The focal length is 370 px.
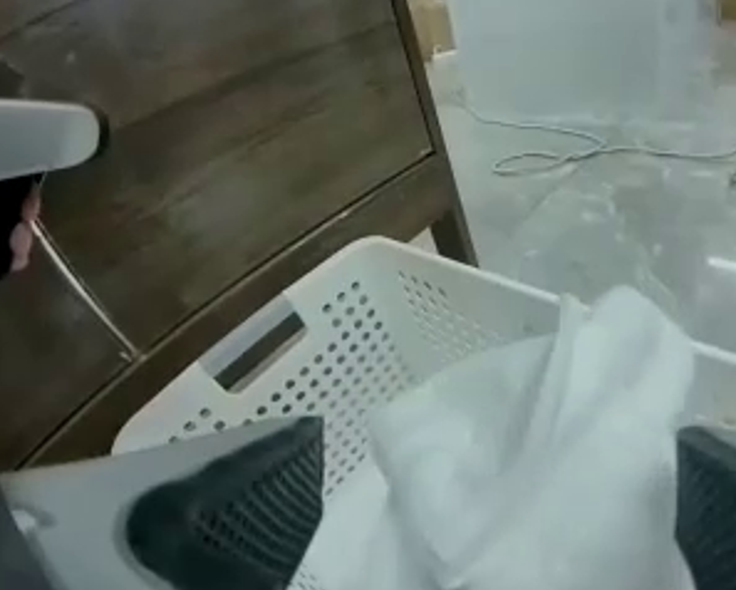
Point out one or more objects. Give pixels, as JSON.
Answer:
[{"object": "basket", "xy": [298, 340]}, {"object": "towel", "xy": [531, 524]}]

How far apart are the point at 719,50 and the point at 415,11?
7.261 feet

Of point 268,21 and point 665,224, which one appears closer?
point 268,21

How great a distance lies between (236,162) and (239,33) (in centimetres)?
10.7

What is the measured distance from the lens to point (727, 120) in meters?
0.61

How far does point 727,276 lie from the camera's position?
1.134ft

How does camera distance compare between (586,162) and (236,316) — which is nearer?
(236,316)

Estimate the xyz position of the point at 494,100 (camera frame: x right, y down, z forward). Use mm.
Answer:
(408, -674, 1135)

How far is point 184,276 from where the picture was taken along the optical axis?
0.32 metres

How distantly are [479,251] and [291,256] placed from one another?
0.35m

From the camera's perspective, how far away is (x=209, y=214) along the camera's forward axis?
0.32 m

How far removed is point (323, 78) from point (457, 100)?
1.35 metres

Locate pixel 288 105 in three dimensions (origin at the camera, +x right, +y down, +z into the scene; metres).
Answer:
(-0.078, -0.165, 0.320)

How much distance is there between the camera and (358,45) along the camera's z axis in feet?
1.08

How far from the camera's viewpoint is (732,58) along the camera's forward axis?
0.96 meters

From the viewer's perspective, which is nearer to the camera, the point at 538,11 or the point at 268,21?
the point at 268,21

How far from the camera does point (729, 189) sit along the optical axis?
445 millimetres

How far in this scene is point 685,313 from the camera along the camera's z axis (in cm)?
34.6
